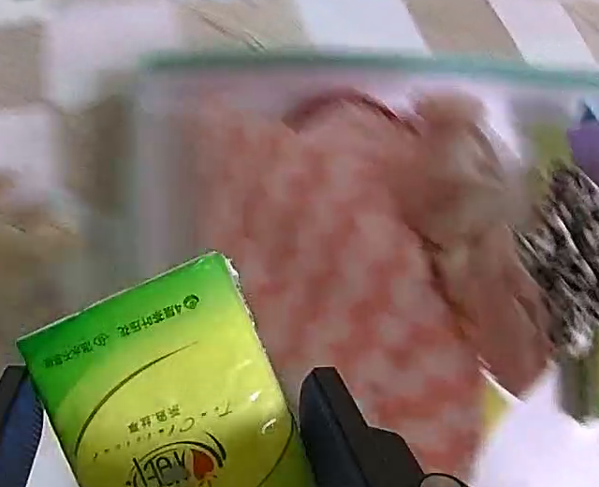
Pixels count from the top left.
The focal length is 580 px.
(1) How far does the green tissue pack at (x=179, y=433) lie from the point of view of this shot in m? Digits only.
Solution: 0.10
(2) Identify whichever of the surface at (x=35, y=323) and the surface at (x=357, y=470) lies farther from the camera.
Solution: surface at (x=35, y=323)
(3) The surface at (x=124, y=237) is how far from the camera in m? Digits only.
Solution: 0.21
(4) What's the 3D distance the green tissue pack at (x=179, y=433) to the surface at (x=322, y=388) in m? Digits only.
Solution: 0.03
